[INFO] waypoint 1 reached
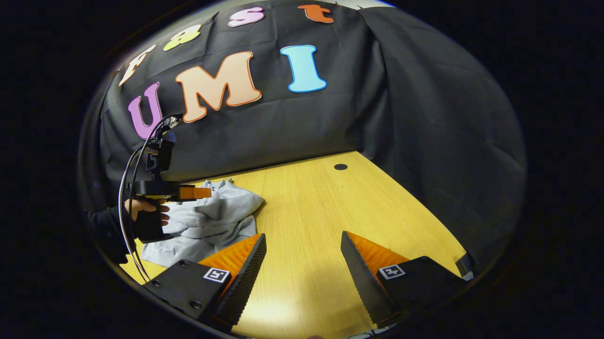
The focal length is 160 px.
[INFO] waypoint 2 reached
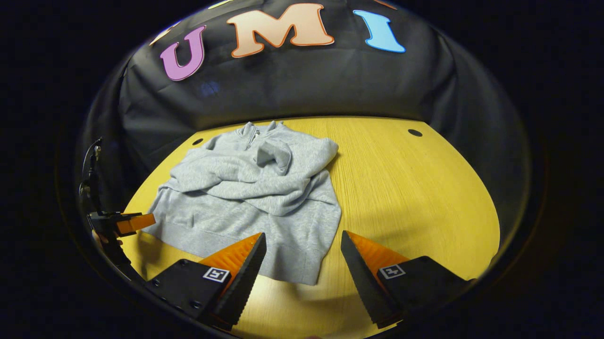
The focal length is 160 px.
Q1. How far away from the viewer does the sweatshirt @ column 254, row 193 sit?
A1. 243 millimetres.

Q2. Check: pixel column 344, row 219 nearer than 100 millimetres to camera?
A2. No.

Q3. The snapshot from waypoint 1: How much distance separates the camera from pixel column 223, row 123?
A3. 575 millimetres.

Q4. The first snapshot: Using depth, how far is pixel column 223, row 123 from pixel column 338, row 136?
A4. 534 millimetres.

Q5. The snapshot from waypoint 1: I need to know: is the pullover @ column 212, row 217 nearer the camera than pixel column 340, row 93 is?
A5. Yes.

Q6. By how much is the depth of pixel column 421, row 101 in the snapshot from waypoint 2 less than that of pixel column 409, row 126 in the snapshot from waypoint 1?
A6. 172 millimetres.

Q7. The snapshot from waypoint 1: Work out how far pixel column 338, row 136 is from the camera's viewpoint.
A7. 682 millimetres.

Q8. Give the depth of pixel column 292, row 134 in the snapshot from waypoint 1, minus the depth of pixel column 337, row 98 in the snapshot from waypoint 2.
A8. 156 millimetres.

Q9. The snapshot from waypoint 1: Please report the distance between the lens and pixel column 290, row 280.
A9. 220 millimetres.

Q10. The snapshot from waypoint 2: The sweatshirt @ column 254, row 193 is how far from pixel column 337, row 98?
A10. 483 millimetres.

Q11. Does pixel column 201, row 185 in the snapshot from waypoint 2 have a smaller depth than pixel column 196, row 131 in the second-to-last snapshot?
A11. Yes.

